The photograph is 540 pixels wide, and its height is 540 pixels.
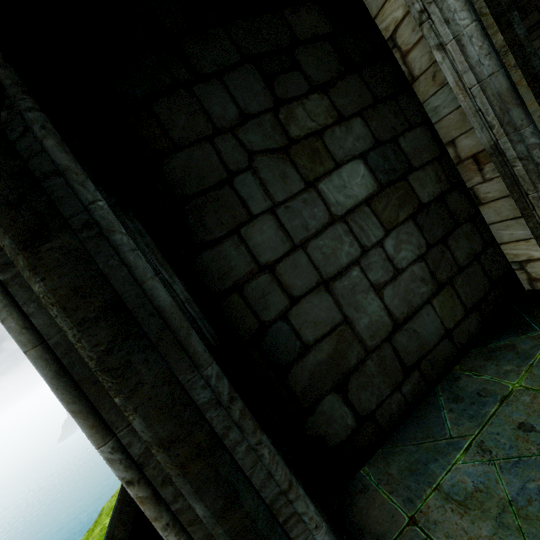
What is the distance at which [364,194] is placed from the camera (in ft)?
7.89

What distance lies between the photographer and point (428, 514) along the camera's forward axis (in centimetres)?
163

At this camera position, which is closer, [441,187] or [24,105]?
[24,105]

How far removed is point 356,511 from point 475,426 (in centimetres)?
103

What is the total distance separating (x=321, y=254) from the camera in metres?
2.22

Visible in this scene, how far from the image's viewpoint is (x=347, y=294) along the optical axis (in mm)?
2252

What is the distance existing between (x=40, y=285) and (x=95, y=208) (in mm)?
386

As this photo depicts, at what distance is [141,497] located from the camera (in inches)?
45.5

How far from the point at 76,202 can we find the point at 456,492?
8.67 ft

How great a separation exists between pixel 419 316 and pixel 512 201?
141 centimetres

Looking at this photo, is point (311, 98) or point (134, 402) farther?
point (311, 98)

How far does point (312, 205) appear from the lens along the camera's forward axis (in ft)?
7.34

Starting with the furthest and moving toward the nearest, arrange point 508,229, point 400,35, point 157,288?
point 508,229 → point 400,35 → point 157,288

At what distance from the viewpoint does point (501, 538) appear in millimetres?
1363

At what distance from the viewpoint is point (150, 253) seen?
1457 millimetres

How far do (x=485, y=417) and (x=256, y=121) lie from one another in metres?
2.81

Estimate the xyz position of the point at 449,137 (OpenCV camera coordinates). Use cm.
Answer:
(177, -131, 267)

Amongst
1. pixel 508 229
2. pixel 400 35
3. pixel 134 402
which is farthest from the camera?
pixel 508 229

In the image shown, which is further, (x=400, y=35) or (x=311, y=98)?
(x=400, y=35)

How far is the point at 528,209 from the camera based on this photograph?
240 centimetres

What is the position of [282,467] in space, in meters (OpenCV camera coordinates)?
(0.06, 0.98, 1.35)

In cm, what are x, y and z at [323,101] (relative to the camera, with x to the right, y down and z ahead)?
(47, -147, 236)

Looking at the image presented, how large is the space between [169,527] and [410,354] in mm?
2100
